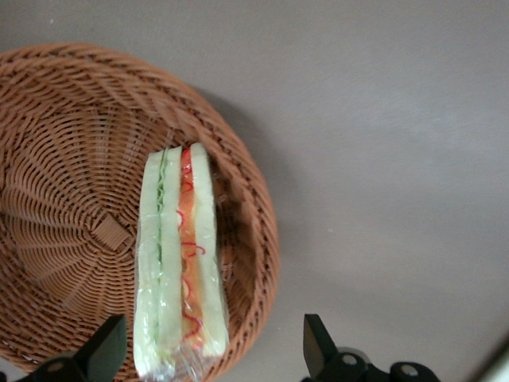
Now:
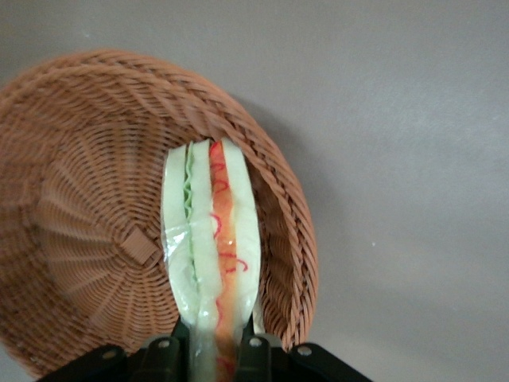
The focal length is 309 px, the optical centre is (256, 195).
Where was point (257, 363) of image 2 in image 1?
on the gripper
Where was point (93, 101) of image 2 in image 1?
[61, 91]
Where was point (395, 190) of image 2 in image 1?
[350, 182]
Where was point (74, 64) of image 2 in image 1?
[41, 53]
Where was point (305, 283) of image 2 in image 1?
[267, 266]
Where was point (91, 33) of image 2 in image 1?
[55, 19]
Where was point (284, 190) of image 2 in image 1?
[248, 183]
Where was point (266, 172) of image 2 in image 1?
[231, 166]
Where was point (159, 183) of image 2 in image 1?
[130, 173]
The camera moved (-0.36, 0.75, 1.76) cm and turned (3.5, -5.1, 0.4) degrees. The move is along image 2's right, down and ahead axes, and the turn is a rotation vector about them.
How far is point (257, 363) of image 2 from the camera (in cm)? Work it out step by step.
Same point in image 1: it moves with the camera, so can't triangulate
Depth by eye ≈ 9.6 cm
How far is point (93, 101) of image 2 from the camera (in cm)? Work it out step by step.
Same point in image 1: (61, 91)
Lens distortion: small
Corrected for the turn = (61, 91) rotated by (-3.5, 5.1, -0.4) degrees = (100, 117)
Disparity in y = 117 - 101 = 16 px
Pixels from centre = 117 - 195 = -78 px
Depth = (focal length · move down - pixels from centre · move ahead) / disparity = (309 · 0.75 - (-78) · 1.76) / 16 = (231.75 - (-137.28)) / 16 = 369.03 / 16 = 23.1 cm
